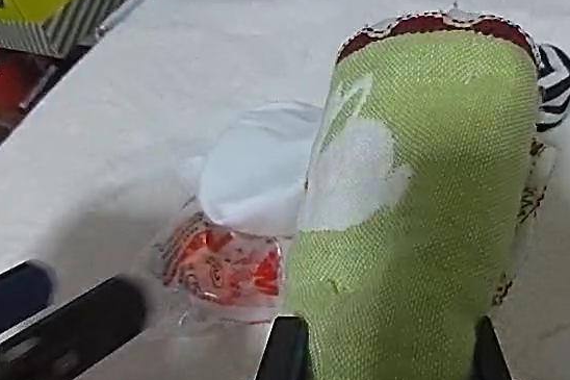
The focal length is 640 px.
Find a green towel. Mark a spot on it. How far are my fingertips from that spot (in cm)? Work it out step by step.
Where the fingertips would meet: at (379, 352), depth ~ 12.9 cm
Green towel: at (398, 259), depth ~ 11.0 cm
Forward = object depth - fingertip depth = 11.0 - 12.9 = -1.9 cm
Right of the fingertips ~ 0.3 cm
Down from the fingertips ~ -2.2 cm
Distance = sqrt(forward**2 + right**2 + down**2) = sqrt((-1.9)**2 + 0.3**2 + (-2.2)**2) = 2.9 cm
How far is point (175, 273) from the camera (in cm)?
25.1
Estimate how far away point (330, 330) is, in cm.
10.8
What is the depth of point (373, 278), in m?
0.110
